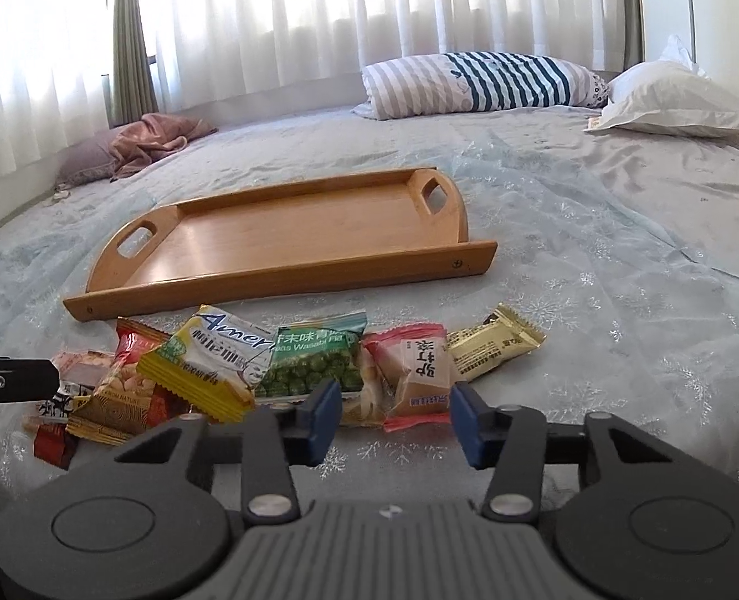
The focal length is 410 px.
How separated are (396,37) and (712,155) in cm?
134.8

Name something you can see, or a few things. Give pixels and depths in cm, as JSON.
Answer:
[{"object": "striped pillow", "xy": [481, 82], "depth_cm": 120.3}, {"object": "white pillow", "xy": [675, 101], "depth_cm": 71.5}, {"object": "purple pillow", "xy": [91, 159], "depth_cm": 113.0}, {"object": "green pea packet", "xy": [314, 361], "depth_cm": 19.5}, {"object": "pink packet", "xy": [420, 372], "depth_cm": 18.7}, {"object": "empty wooden tray", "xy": [287, 245], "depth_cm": 38.1}]

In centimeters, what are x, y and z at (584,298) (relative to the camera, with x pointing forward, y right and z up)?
(25.4, 14.5, 0.0)

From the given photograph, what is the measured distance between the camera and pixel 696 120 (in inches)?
27.47

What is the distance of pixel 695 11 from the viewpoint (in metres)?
0.824

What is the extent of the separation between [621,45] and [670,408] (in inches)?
79.69

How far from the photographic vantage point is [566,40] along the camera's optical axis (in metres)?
1.425

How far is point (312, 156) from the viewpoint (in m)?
0.776

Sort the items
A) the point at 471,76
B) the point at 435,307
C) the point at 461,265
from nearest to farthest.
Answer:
1. the point at 435,307
2. the point at 461,265
3. the point at 471,76

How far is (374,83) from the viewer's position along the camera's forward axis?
1.227 metres

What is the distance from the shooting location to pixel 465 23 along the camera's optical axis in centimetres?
145.0

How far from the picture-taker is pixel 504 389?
0.647 feet

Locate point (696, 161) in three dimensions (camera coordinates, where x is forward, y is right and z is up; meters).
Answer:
(0.579, 0.628, 0.264)

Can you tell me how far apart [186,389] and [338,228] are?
254 mm

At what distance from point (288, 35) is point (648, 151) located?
1.517 meters

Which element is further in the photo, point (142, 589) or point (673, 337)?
point (673, 337)

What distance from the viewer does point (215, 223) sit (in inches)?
18.32

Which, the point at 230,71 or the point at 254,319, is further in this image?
the point at 230,71
